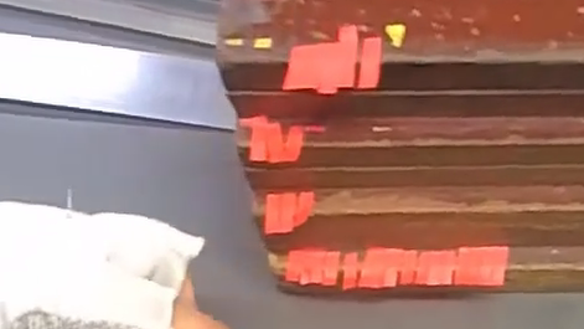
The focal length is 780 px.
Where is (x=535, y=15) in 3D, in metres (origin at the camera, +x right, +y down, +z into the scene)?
(0.076, -0.047, 0.240)

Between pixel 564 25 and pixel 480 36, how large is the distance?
1.05 inches

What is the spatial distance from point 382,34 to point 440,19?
0.062ft

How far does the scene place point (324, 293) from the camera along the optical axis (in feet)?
1.17

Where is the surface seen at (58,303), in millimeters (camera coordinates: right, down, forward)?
(-62, 37, 214)

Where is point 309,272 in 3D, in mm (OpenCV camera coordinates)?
(8, 45, 326)

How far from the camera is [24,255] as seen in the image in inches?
8.87

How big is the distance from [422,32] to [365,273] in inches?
4.66

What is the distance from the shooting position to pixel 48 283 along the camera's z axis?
21.8 cm

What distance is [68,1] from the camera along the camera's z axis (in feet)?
1.45

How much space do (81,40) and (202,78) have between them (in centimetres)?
7.4

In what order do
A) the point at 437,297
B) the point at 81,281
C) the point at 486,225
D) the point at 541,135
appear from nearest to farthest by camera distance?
the point at 81,281
the point at 541,135
the point at 486,225
the point at 437,297

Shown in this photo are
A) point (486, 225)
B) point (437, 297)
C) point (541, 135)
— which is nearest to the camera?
point (541, 135)

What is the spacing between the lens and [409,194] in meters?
0.30

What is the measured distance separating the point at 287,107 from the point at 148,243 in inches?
2.63

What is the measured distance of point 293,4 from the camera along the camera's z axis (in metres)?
0.25

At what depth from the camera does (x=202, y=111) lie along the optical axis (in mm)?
402

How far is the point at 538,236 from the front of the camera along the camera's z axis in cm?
31.1

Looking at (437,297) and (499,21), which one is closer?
(499,21)

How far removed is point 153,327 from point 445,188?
12.7 cm

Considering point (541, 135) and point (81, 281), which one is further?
point (541, 135)

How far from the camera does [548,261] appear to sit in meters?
0.31
